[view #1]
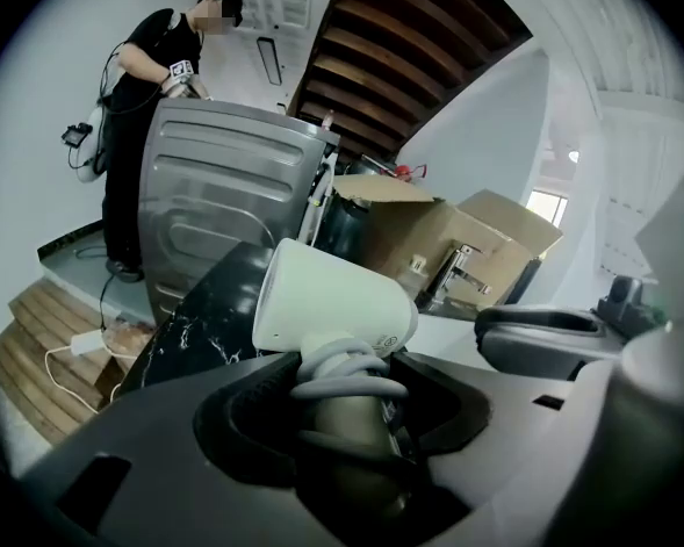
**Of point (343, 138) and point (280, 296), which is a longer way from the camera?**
Point (343, 138)

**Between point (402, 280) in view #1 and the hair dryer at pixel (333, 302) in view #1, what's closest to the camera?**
The hair dryer at pixel (333, 302) in view #1

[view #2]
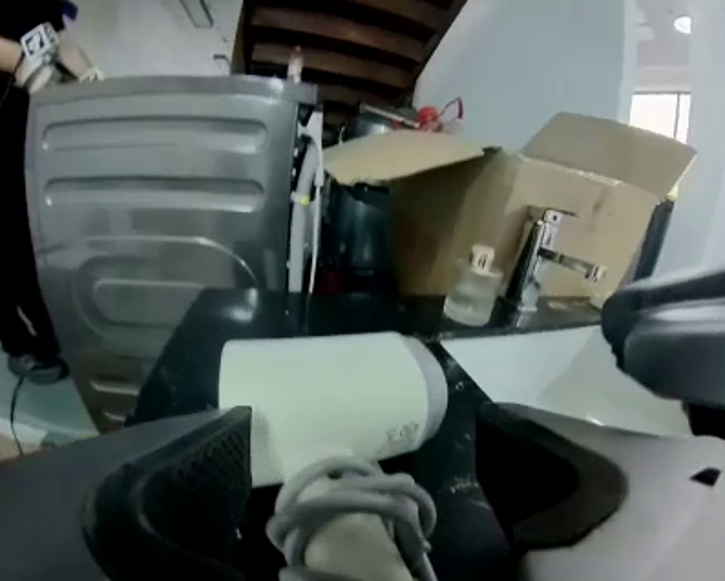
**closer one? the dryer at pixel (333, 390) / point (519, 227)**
The dryer at pixel (333, 390)

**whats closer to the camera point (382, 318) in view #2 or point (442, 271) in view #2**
Point (382, 318) in view #2

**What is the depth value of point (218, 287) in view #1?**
~0.200 metres

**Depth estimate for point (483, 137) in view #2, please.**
~1.287 metres

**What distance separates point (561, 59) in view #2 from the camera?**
~0.756 metres

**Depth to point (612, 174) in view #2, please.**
~0.581 metres

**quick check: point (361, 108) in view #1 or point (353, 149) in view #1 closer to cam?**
Point (361, 108) in view #1

